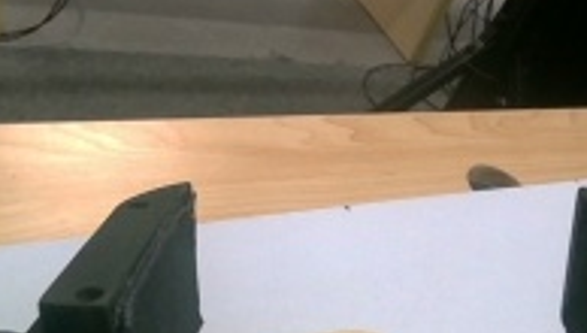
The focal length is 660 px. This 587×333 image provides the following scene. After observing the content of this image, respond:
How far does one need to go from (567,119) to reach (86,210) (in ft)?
1.41

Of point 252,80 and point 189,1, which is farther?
point 189,1

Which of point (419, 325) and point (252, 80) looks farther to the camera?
point (252, 80)

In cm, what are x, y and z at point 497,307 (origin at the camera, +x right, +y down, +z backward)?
(11.0, 7.6, -34.4)

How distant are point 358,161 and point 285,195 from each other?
7.1cm

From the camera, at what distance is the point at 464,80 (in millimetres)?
1591

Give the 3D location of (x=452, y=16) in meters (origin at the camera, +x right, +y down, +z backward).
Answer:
(0.486, -0.453, -2.034)

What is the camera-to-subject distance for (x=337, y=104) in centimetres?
178.3

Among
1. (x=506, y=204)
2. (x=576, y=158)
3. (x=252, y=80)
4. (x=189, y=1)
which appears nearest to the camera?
(x=506, y=204)

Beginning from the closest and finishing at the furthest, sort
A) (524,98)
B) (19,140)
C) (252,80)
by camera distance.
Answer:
(19,140)
(524,98)
(252,80)

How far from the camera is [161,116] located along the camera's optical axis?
152.9 centimetres

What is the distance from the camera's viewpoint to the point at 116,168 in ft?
1.20

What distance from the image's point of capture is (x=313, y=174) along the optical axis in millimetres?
417

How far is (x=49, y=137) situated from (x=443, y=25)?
1811 millimetres

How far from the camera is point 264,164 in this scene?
1.342 ft

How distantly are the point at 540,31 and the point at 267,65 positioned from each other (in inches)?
28.05

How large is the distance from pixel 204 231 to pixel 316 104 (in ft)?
4.74

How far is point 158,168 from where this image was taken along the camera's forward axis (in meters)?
0.38

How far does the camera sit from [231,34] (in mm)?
1875

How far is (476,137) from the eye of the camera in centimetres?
51.0

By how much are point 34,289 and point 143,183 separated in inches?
4.13

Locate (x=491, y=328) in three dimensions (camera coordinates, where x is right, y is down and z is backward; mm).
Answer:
(103, 84, -331)

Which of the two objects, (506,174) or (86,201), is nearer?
(86,201)
